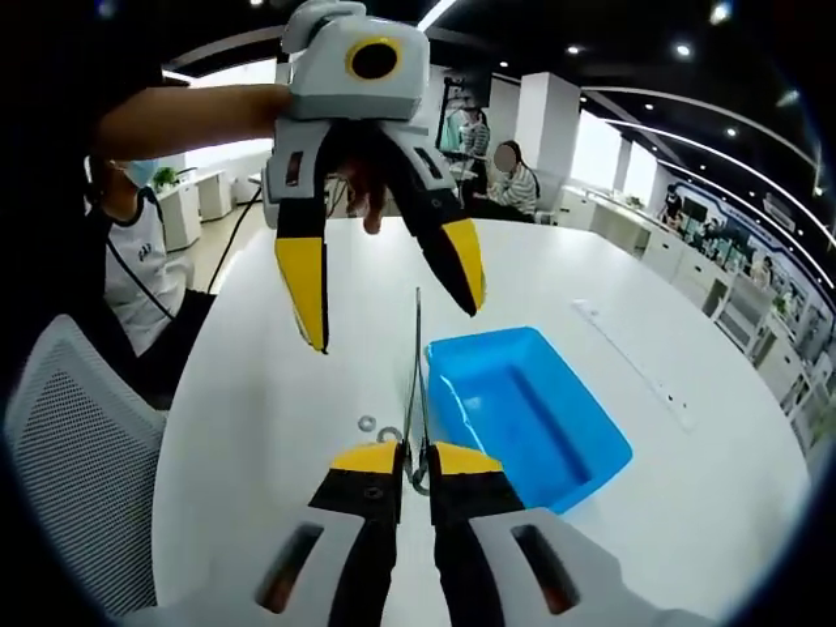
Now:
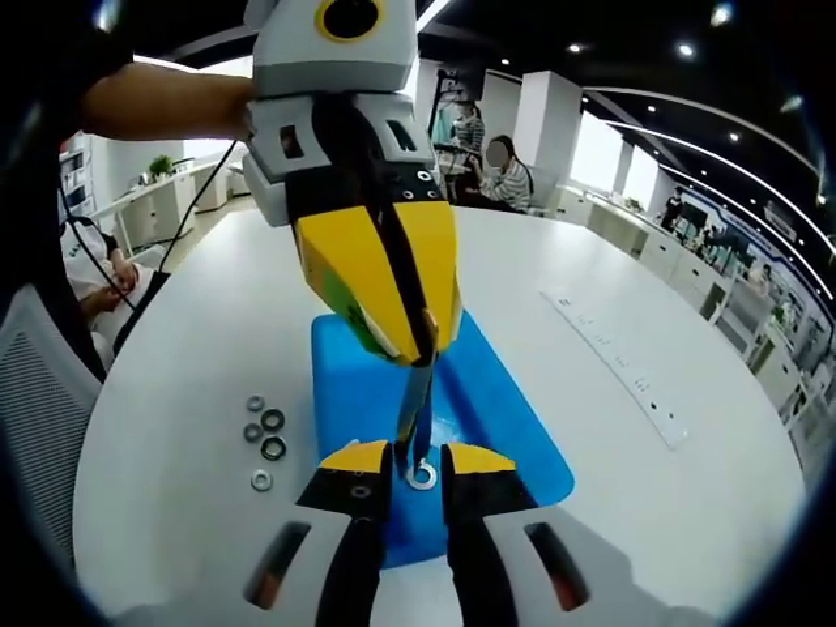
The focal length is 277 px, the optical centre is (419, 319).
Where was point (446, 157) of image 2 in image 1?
[457, 165]
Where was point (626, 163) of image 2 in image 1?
[625, 160]
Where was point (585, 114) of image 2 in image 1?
[584, 113]
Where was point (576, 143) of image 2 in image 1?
[576, 142]
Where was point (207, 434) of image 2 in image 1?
[318, 454]
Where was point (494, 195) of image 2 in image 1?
[502, 200]
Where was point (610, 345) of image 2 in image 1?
[630, 348]
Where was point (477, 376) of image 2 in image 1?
[545, 381]
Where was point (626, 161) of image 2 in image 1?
[625, 158]
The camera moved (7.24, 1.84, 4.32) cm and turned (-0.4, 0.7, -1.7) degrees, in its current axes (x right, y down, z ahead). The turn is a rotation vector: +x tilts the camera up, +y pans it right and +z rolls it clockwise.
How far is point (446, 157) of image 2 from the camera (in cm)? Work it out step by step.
Same point in image 1: (457, 165)
Lens distortion: too large to triangulate
Estimated depth ≈ 183.4 cm
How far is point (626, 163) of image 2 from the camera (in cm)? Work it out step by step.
Same point in image 1: (625, 160)
Lens distortion: too large to triangulate
Estimated depth ≈ 358.9 cm
